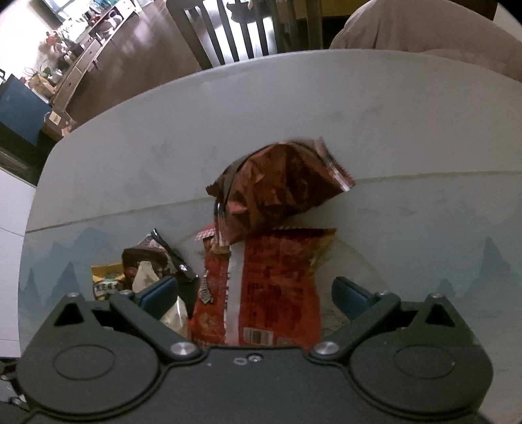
Tell me how wide the red-brown foil packet at (x=276, y=183) is. Use cm. A rough figure will do.
5 centimetres
